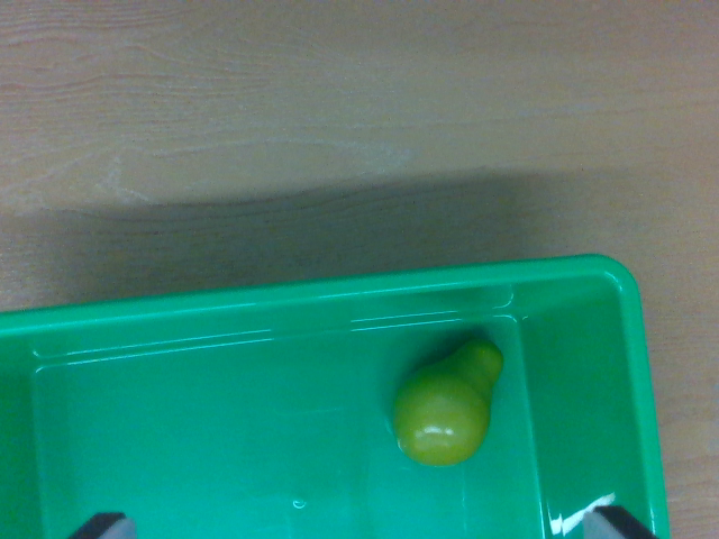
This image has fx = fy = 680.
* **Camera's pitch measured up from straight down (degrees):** 5
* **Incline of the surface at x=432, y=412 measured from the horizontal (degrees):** 22
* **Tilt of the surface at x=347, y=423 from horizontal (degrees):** 1
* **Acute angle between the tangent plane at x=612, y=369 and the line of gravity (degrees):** 8
